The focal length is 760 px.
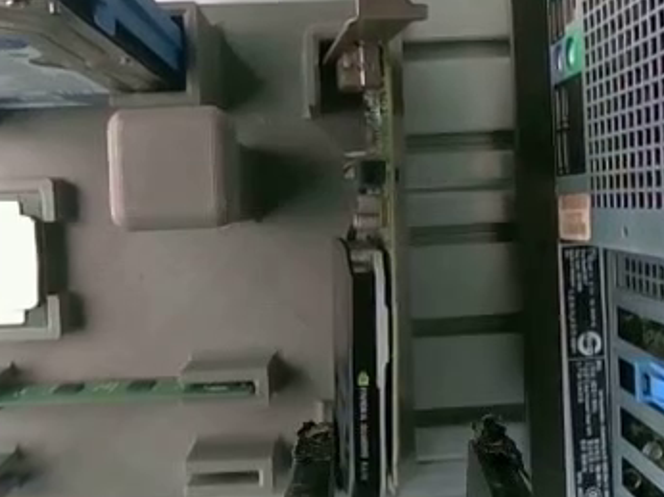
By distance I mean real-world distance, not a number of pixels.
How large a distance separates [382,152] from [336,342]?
0.243 feet

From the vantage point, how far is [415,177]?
1.067ft

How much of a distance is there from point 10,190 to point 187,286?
81mm

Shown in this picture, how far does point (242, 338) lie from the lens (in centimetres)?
32.5

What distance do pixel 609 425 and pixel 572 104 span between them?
13.3 centimetres

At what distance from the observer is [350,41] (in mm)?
232

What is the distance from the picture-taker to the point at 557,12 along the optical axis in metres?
0.288

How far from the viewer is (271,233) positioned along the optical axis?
12.70 inches

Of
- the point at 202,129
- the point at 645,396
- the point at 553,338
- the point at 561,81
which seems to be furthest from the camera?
the point at 553,338

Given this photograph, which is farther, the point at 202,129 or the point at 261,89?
the point at 261,89

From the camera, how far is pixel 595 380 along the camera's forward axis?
0.309 metres

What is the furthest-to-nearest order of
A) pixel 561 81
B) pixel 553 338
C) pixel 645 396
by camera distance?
pixel 553 338 > pixel 561 81 > pixel 645 396

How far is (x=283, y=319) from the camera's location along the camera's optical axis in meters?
0.325

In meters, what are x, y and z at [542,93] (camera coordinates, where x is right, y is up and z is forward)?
(0.086, 0.063, 0.303)

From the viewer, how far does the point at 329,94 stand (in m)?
0.293

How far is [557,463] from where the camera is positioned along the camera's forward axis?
1.028 ft

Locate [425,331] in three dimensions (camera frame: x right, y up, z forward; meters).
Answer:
(0.041, -0.036, 0.328)

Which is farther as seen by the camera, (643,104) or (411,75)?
(411,75)

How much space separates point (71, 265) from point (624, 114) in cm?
22.6

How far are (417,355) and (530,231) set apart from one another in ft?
0.239

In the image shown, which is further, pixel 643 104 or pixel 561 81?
pixel 561 81

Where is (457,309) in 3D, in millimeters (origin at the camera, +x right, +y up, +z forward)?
(55, -27, 327)

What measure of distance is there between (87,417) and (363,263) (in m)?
0.153
